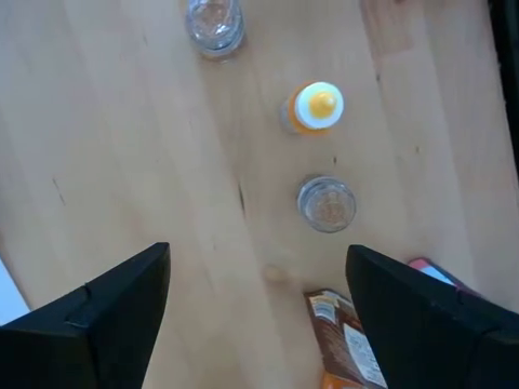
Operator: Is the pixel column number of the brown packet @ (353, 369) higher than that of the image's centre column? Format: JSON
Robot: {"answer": "yes"}
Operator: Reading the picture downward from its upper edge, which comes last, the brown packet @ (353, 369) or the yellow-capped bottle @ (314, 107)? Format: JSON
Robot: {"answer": "the brown packet"}
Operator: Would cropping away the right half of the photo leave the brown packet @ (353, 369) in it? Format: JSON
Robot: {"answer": "no"}
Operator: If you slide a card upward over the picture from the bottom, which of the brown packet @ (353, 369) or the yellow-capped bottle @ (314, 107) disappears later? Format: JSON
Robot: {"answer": "the yellow-capped bottle"}
